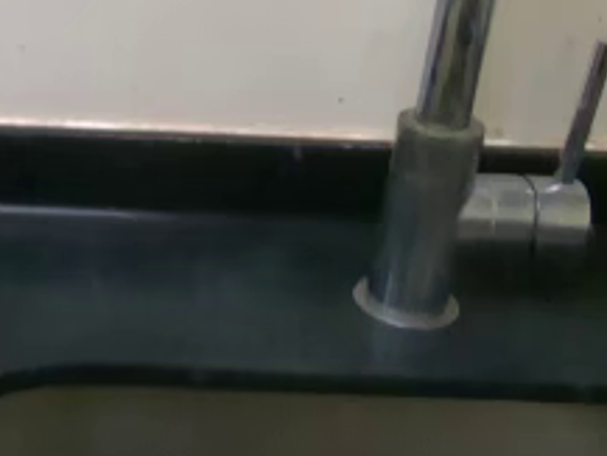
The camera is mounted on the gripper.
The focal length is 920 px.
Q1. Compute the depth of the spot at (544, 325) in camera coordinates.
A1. approx. 45.7 cm

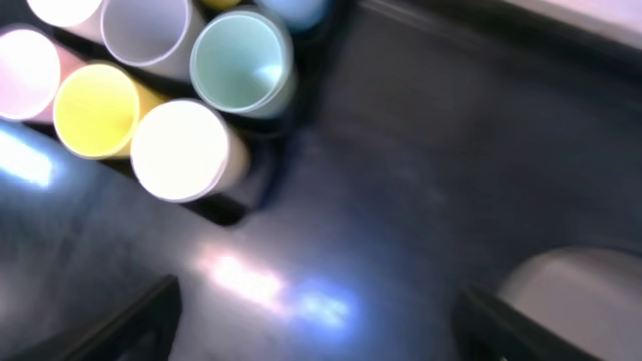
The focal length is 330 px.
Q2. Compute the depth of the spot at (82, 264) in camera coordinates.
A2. approx. 34.7 cm

